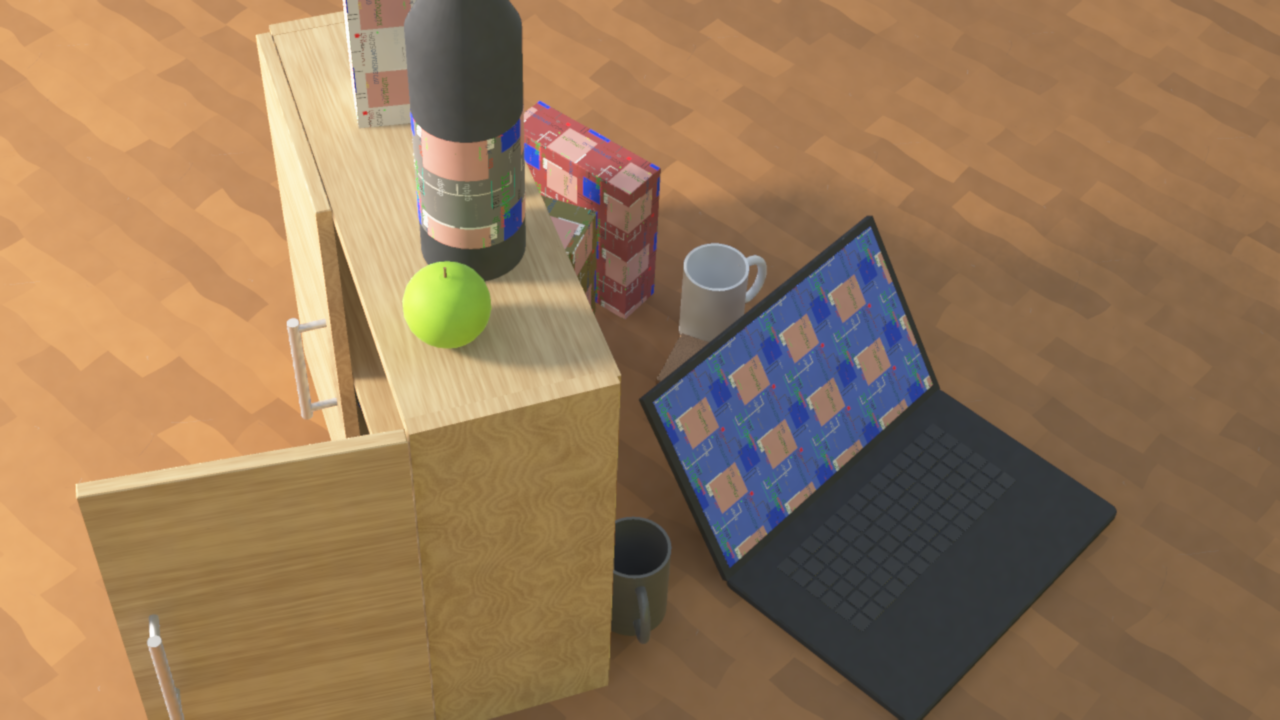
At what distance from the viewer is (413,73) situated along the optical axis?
1.403 meters

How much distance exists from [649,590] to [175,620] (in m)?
0.475

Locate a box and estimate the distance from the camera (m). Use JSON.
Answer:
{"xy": [604, 190], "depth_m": 2.012}

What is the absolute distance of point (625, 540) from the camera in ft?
6.087

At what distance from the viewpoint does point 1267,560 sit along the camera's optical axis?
194.7 cm

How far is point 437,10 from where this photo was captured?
4.464ft

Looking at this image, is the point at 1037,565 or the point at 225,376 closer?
the point at 1037,565

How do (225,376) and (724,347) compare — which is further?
(225,376)

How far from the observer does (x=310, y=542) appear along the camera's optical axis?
1.500m

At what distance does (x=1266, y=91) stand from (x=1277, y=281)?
347mm

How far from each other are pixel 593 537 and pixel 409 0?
1.584 ft

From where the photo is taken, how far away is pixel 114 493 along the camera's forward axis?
139.6 centimetres

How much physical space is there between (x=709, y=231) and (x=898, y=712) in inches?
26.61

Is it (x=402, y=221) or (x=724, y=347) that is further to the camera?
(x=724, y=347)

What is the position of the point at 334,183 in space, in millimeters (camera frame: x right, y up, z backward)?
(-263, 152, -1617)

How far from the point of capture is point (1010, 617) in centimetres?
187.5

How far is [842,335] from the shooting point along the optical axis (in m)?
1.971

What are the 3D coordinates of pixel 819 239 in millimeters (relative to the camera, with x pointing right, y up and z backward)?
(214, 143, -2232)
